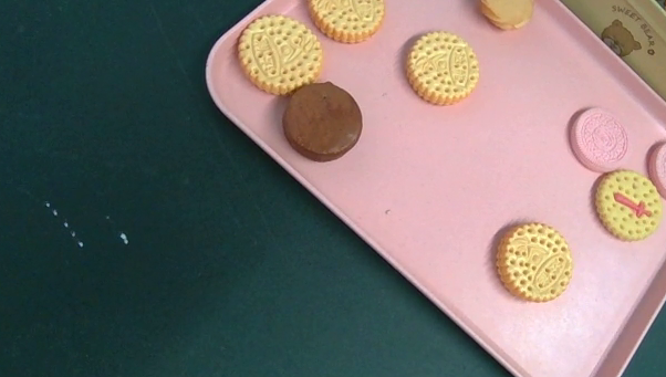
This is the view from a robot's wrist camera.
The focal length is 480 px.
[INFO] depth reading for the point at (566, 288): 28.3 centimeters
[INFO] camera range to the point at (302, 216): 27.7 centimeters
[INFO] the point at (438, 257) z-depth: 27.8 centimeters
